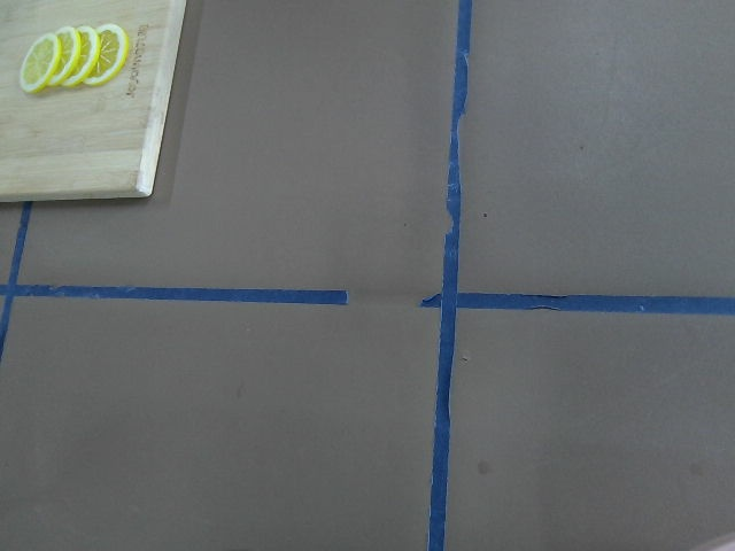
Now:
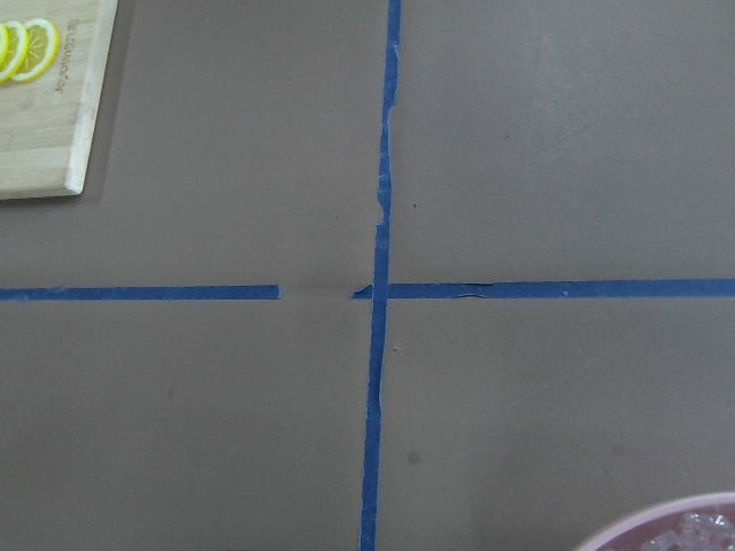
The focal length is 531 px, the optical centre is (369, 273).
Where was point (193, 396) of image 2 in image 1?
[261, 397]
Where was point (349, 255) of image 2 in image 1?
[418, 263]
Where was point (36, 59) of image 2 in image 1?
[107, 63]
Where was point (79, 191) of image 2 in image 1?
[149, 192]
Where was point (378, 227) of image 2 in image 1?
[447, 236]
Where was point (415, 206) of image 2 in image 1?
[485, 215]
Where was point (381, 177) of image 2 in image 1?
[451, 186]
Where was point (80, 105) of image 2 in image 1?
[151, 109]
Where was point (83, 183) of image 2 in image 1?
[152, 184]
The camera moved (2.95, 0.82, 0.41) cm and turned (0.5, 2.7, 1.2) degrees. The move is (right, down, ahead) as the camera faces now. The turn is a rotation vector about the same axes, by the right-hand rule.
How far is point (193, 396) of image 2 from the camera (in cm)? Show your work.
Same point in image 1: (261, 397)
Lens distortion: small
Corrected for the turn = (261, 397) rotated by (-0.5, -2.7, -1.2) degrees = (237, 406)
Disparity in x = 237 - 193 = 44 px
Pixels from centre = 237 - 369 = -132 px
Depth = (focal length · move right - pixels from centre · move ahead) / disparity = (531 · 2.95 - (-132) · 0.41) / 44 = (1566.45 - (-54.12)) / 44 = 1620.57 / 44 = 36.8 cm
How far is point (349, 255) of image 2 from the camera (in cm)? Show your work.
Same point in image 1: (418, 263)
Lens distortion: small
Corrected for the turn = (418, 263) rotated by (-0.5, -2.7, -1.2) degrees = (393, 267)
Disparity in x = 393 - 349 = 44 px
Pixels from centre = 393 - 369 = 24 px
Depth = (focal length · move right - pixels from centre · move ahead) / disparity = (531 · 2.95 - 24 · 0.41) / 44 = (1566.45 - 9.84) / 44 = 1556.61 / 44 = 35.4 cm
